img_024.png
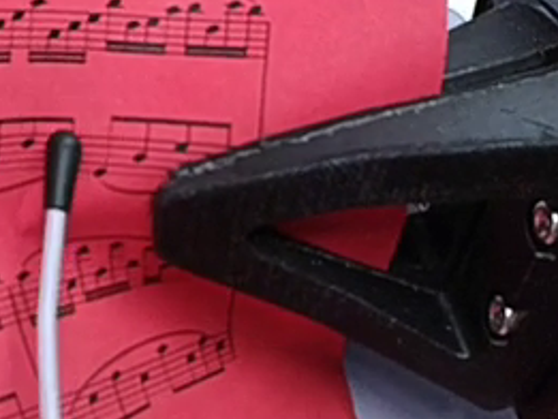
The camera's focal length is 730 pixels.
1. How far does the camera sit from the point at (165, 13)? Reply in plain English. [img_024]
Seen from the camera, the point at (165, 13) lies at a depth of 105 mm.
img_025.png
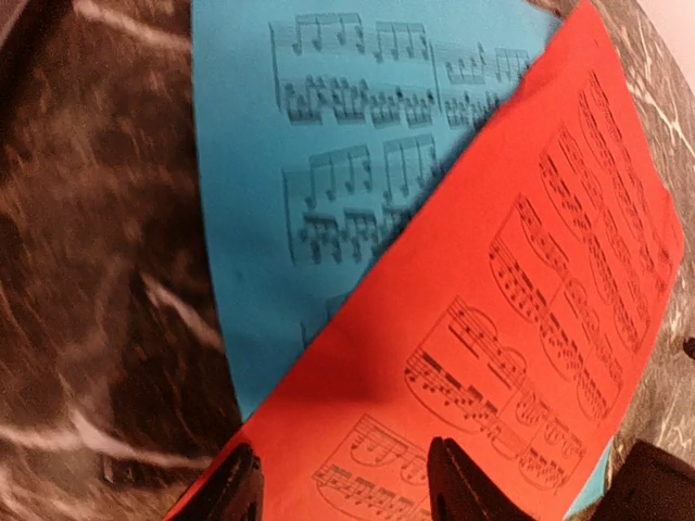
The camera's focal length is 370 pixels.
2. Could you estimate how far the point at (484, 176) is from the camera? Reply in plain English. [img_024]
The point at (484, 176) has a depth from the camera of 105 mm.
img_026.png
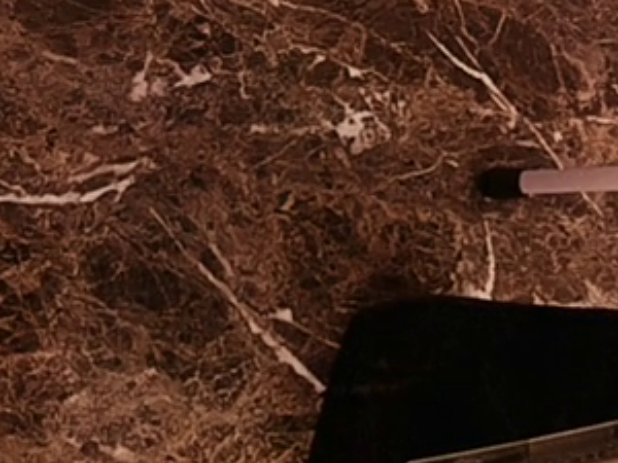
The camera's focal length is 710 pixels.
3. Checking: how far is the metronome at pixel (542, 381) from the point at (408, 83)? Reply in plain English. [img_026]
A string stretched from the metronome at pixel (542, 381) to the point at (408, 83) would measure 227 mm.
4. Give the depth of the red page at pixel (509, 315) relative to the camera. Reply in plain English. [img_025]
From where the picture was taken, the red page at pixel (509, 315) is about 122 mm away.
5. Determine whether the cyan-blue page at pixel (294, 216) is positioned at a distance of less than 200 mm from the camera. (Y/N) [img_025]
Y
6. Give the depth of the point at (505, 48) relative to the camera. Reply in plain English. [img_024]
Measured from the camera, the point at (505, 48) is 121 mm away.
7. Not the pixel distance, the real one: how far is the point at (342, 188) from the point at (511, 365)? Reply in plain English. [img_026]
The point at (342, 188) and the point at (511, 365) sit about 152 mm from each other.
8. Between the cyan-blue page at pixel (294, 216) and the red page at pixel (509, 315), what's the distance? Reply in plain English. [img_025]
The real-world distance between the cyan-blue page at pixel (294, 216) and the red page at pixel (509, 315) is approximately 83 mm.
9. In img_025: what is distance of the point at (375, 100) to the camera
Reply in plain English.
The z-distance from the camera to the point at (375, 100) is 99 mm.
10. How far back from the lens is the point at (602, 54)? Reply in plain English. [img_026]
The camera sees the point at (602, 54) at a depth of 506 mm.
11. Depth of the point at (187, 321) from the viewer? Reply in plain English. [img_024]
The picture puts the point at (187, 321) at a depth of 135 mm.
